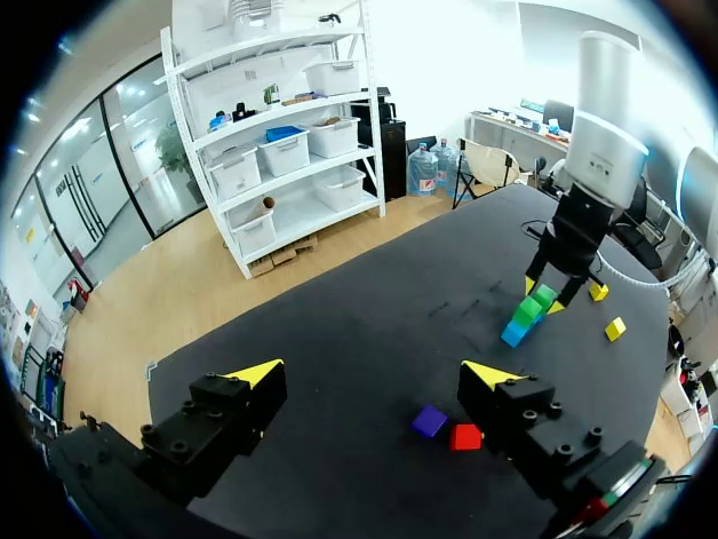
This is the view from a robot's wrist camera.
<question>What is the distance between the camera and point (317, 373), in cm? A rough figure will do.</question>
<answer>roughly 31 centimetres</answer>
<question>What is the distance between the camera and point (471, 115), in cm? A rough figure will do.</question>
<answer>roughly 203 centimetres</answer>
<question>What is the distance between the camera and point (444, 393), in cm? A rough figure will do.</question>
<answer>roughly 26 centimetres</answer>
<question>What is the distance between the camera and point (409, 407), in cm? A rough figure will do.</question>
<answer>roughly 26 centimetres</answer>
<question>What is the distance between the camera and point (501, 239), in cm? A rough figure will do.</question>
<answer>roughly 46 centimetres</answer>
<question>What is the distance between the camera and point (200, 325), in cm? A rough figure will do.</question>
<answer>roughly 129 centimetres</answer>
